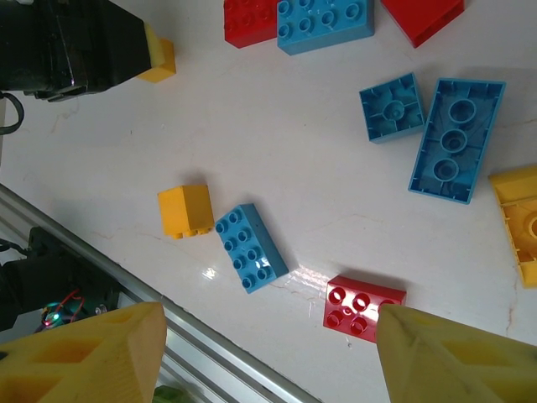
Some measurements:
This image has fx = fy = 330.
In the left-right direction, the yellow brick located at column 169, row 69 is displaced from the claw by 10 cm left.
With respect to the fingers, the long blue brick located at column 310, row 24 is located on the right.
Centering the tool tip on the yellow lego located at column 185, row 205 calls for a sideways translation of 7 cm left.
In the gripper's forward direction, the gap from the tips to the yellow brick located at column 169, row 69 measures 26 cm.
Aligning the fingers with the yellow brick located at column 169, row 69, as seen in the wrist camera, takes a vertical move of 4 cm up.
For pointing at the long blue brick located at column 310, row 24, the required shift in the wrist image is up.
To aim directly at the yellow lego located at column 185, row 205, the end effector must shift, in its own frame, down.
